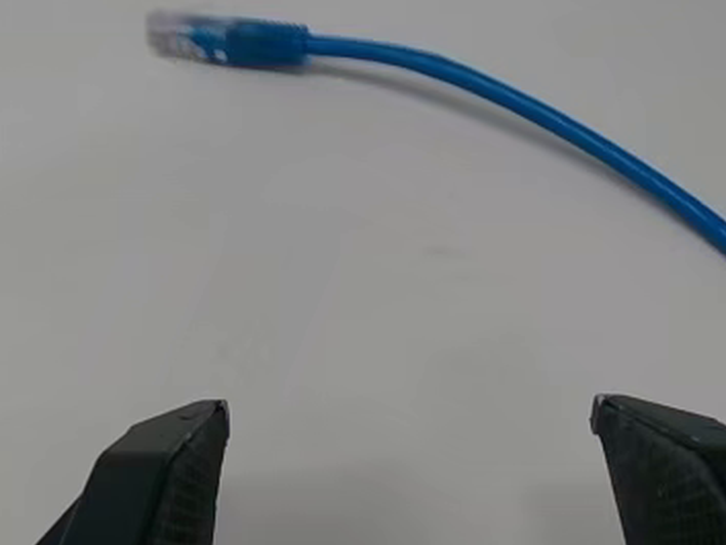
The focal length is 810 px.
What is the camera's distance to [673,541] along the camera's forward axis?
0.078 meters

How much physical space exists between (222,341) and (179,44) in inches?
4.04

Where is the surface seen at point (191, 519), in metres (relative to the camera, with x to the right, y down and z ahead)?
(-0.017, 0.024, 0.077)

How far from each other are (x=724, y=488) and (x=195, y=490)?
0.050 meters

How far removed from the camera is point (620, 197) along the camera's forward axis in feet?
0.633

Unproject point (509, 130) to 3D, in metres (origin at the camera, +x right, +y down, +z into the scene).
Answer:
(0.036, -0.035, 0.207)

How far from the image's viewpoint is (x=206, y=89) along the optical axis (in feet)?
0.683

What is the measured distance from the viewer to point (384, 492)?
0.118m

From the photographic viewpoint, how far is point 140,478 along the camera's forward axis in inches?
2.82

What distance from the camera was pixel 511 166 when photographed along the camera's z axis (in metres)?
0.196

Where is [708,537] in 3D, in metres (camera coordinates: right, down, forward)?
(0.031, 0.024, 0.072)

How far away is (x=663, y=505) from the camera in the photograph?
8.1 cm

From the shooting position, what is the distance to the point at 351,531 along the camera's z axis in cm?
11.3

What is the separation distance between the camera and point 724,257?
7.16 inches
